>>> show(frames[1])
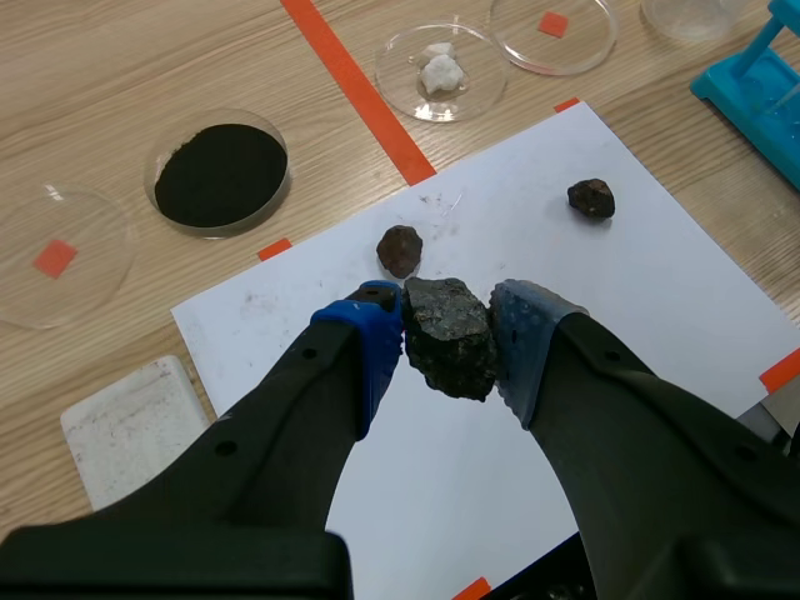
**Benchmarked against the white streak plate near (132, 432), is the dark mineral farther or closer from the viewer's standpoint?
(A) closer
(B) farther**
(A) closer

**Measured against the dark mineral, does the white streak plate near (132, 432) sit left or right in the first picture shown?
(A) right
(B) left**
(B) left

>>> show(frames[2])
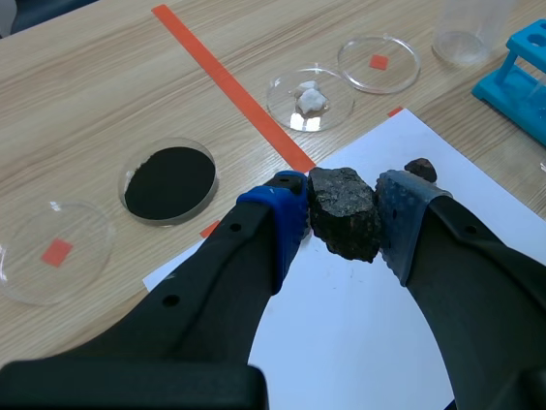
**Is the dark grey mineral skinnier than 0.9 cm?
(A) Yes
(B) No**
(B) No

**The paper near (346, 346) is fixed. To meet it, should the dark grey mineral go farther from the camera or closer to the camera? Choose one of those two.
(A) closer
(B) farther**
(B) farther

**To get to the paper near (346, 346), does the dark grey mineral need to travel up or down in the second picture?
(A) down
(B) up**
(A) down

